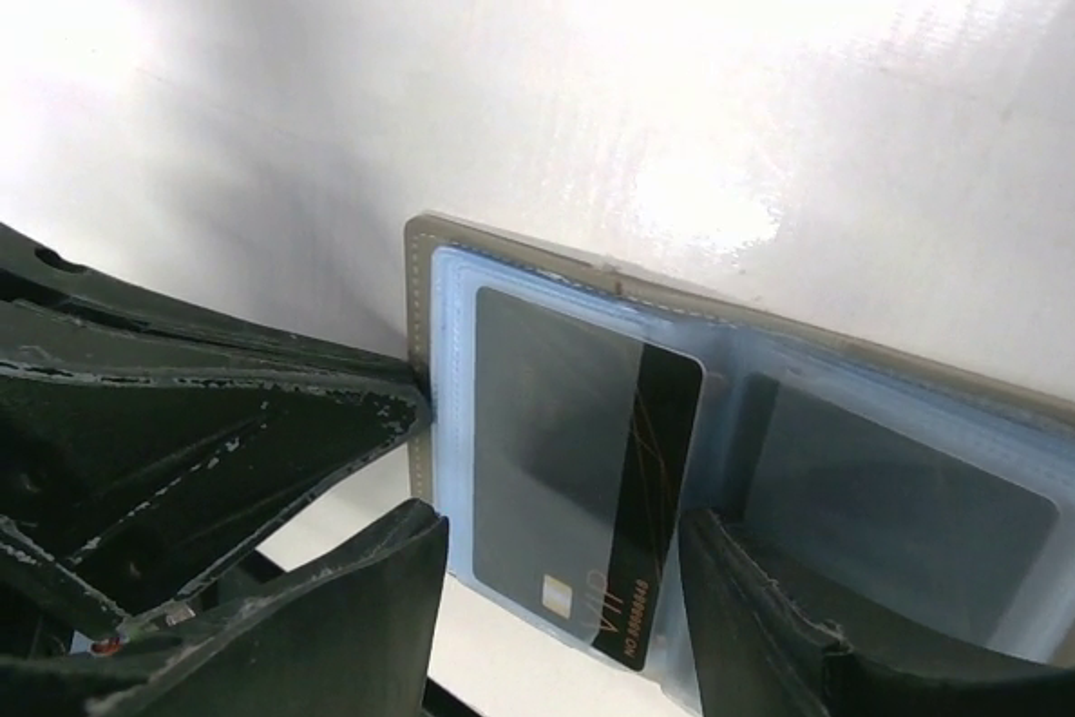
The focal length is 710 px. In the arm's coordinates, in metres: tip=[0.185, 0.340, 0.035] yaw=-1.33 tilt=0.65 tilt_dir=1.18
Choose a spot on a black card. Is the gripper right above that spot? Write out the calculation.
Black card: at (585, 408)
Going straight down, the gripper lands at: (589, 493)
Error right in the picture ≈ -0.001 m
Error up in the picture ≈ 0.020 m
Picture right, in the arm's axes = (cos(yaw), sin(yaw)) = (cos(-1.33), sin(-1.33)) = (0.238, -0.971)
Picture up, in the arm's axes = (-sin(yaw), cos(yaw)) = (0.971, 0.238)
Move = error right × picture right + error up × picture up = -0.001 × (0.238, -0.971) + 0.020 × (0.971, 0.238) = (0.019, 0.006) m
Goal = tip + move = (0.185, 0.340) + (0.019, 0.006) = (0.204, 0.346) m
Distance to move = √(0.019² + 0.006²) = 0.01992 m
Lined up (within 0.02 m)? 0.01992 < 0.02, so yes
